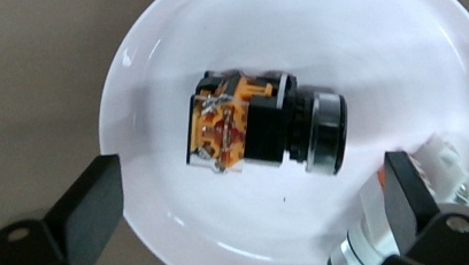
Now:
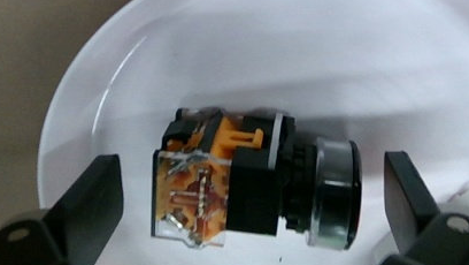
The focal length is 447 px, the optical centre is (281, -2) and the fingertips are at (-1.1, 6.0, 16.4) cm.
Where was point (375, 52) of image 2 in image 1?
[360, 27]
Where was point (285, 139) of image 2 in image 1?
[289, 89]
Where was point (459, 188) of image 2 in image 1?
[427, 138]
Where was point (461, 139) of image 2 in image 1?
[429, 101]
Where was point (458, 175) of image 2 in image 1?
[426, 128]
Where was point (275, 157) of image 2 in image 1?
[282, 101]
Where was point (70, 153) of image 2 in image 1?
[124, 106]
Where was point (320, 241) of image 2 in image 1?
[315, 168]
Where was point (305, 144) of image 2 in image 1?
[304, 97]
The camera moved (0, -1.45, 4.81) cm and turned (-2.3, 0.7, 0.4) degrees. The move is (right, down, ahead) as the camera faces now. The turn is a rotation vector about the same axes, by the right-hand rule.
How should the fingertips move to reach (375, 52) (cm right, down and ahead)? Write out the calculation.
Same point in image 1: (360, 27)
Lens distortion: small
Without the rotation = (360, 27) rotated by (2.3, -0.7, -0.4) degrees = (354, 8)
Shift in y = 8 - 52 = -44 px
Pixels from centre = 8 - (-2) = 10 px
Depth = (focal length * move down - pixels from centre * move ahead) / shift = (447 * (-1.45) - 10 * 4.81) / (-44) = (-648.15 - 48.1) / (-44) = -696.25 / (-44) = 15.8 cm
Right of the camera = (x - centre x) * depth / focal length = (375 - 281) * 15.8 / 447 = 3.3 cm
Down from the camera = (y - centre y) * depth / focal length = (52 - (-2)) * 15.8 / 447 = 1.9 cm
From the fingertips = (right, down, depth) - fingertips = (3.3, 1.9, 15.8) - (-1.1, 6.0, 16.4) = (4.4, -4.1, -0.6) cm
Between the fingers? no
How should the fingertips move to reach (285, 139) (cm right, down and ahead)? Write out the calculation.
Same point in image 1: (289, 89)
Lens distortion: small
Without the rotation = (289, 89) rotated by (2.3, -0.7, -0.4) degrees = (284, 70)
Shift in y = 70 - 139 = -69 px
Pixels from centre = 70 - (-2) = 72 px
Depth = (focal length * move down - pixels from centre * move ahead) / shift = (447 * (-1.45) - 72 * 4.81) / (-69) = (-648.15 - 346.32) / (-69) = -994.47 / (-69) = 14.4 cm
Right of the camera = (x - centre x) * depth / focal length = (285 - 281) * 14.4 / 447 = 0.1 cm
Down from the camera = (y - centre y) * depth / focal length = (139 - (-2)) * 14.4 / 447 = 4.5 cm
From the fingertips = (right, down, depth) - fingertips = (0.1, 4.5, 14.4) - (-1.1, 6.0, 16.4) = (1.2, -1.5, -2.0) cm
Between the fingers? maybe
